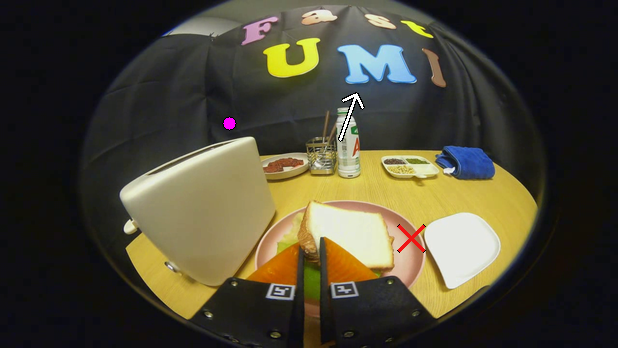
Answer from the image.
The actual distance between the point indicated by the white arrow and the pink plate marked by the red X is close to sixty-eight centimetres.
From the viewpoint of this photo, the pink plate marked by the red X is seventeen centimetres away.
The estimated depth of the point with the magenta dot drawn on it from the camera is seventy-four centimetres.
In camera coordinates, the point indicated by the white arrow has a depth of fifty-nine centimetres.
